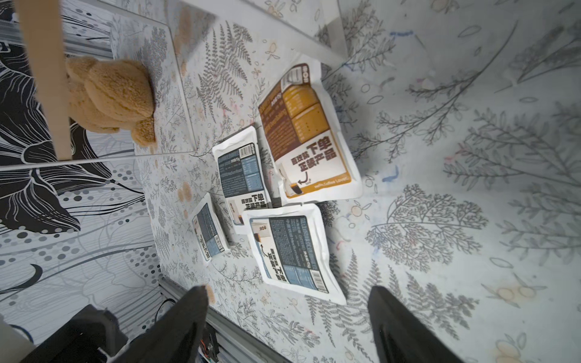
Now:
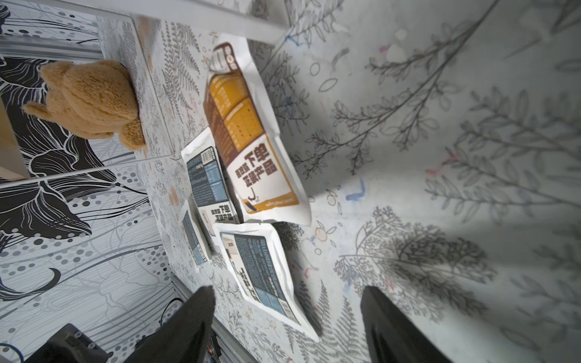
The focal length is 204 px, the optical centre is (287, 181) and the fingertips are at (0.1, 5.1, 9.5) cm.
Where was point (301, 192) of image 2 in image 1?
[355, 172]
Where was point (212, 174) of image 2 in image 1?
[249, 166]
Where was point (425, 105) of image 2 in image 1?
[446, 117]
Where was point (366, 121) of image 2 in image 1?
[403, 125]
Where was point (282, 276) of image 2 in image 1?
[318, 248]
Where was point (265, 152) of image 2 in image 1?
[328, 142]
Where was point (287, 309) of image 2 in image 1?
[318, 278]
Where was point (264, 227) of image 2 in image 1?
[306, 207]
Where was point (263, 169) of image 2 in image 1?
[323, 155]
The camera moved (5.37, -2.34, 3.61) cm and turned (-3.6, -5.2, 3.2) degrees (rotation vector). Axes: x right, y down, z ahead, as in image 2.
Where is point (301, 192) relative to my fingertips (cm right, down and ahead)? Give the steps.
Same point in image 1: (355, 172)
Lens distortion: small
Without the rotation = (355, 172) rotated by (3.6, 5.2, -3.2) degrees = (376, 154)
Shift in x = 376 − 301 = 75 px
Pixels from centre = 376 − 287 = 89 px
Depth = (focal length × move right − pixels from centre × move ahead) ÷ shift = (204 × 5.37 − 89 × 3.61) ÷ 75 = (1095.48 − 321.29) ÷ 75 = 774.19 ÷ 75 = 10.3 cm
Right of the camera = (x − centre x) × depth ÷ focal length = (301 − 287) × 10.3 ÷ 204 = 0.7 cm
Down from the camera = (y − centre y) × depth ÷ focal length = (192 − 181) × 10.3 ÷ 204 = 0.6 cm
Offset = (right, down, depth) − fingertips = (0.7, 0.6, 10.3) − (0.1, 5.1, 9.5) = (0.6, -4.5, 0.8) cm
If I closed now, would that point be between the fingertips? no
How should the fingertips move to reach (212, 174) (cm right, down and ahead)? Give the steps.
Same point in image 1: (249, 166)
Lens distortion: small
Without the rotation = (249, 166) rotated by (3.6, 5.2, -3.2) degrees = (267, 155)
Shift in x = 267 − 212 = 55 px
Pixels from centre = 267 − 287 = -20 px
Depth = (focal length × move right − pixels from centre × move ahead) ÷ shift = (204 × 5.37 − (-20) × 3.61) ÷ 55 = (1095.48 − (-72.2)) ÷ 55 = 1167.68 ÷ 55 = 21.2 cm
Right of the camera = (x − centre x) × depth ÷ focal length = (212 − 287) × 21.2 ÷ 204 = -7.8 cm
Down from the camera = (y − centre y) × depth ÷ focal length = (174 − 181) × 21.2 ÷ 204 = -0.7 cm
Offset = (right, down, depth) − fingertips = (-7.8, -0.7, 21.2) − (0.1, 5.1, 9.5) = (-7.9, -5.8, 11.7) cm
If I closed now, would that point be between the fingertips? no
